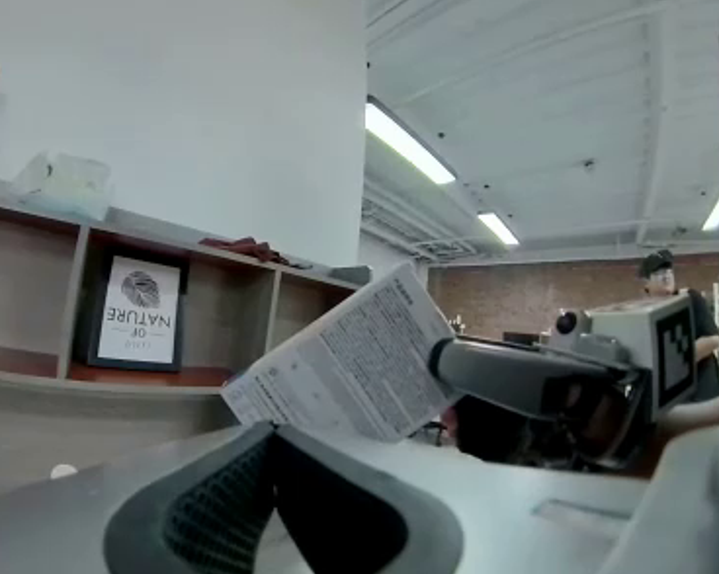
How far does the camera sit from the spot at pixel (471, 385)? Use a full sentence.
Seen from the camera, the spot at pixel (471, 385) lies at a depth of 6.5 in.
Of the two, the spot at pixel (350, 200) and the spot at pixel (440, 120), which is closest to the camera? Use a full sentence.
For the spot at pixel (350, 200) versus the spot at pixel (440, 120), closer to the camera is the spot at pixel (350, 200).
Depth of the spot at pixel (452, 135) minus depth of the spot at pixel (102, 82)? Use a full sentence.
Relative to the camera, the spot at pixel (452, 135) is deeper than the spot at pixel (102, 82) by 93.1 in.
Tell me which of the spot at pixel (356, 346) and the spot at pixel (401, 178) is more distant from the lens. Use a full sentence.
Ranking the spot at pixel (356, 346) and the spot at pixel (401, 178) by depth, the farther comes out as the spot at pixel (401, 178).
